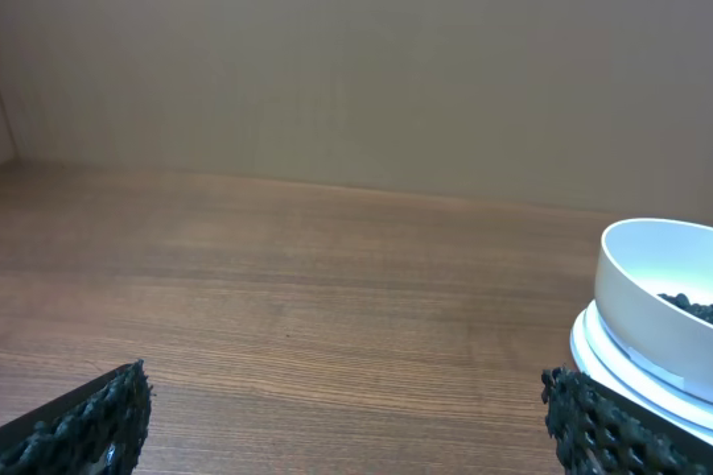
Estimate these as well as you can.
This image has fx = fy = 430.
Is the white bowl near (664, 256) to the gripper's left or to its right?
right
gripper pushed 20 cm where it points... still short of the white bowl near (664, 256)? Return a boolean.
true
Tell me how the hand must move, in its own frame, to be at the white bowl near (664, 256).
right by 25.9 cm / down by 10.0 cm / forward by 24.7 cm
